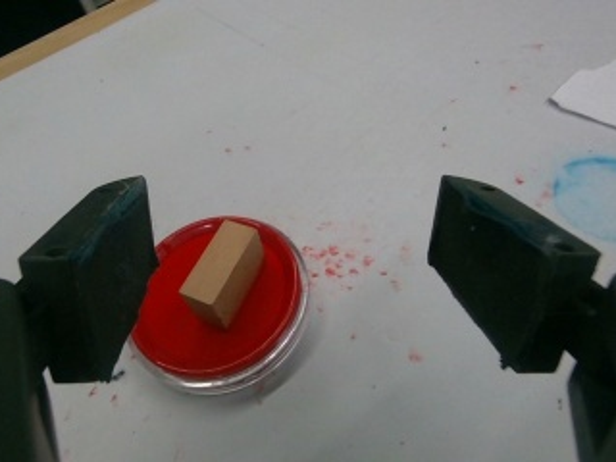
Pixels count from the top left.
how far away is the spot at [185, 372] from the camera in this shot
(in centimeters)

15.4 centimeters.

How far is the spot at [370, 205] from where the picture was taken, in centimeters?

21.1 centimeters.

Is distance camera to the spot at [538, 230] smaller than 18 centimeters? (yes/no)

Yes.

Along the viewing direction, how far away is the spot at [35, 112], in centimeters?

29.9 centimeters.

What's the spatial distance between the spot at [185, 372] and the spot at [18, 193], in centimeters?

18.3 centimeters.

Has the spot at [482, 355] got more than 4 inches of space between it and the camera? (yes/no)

Yes.

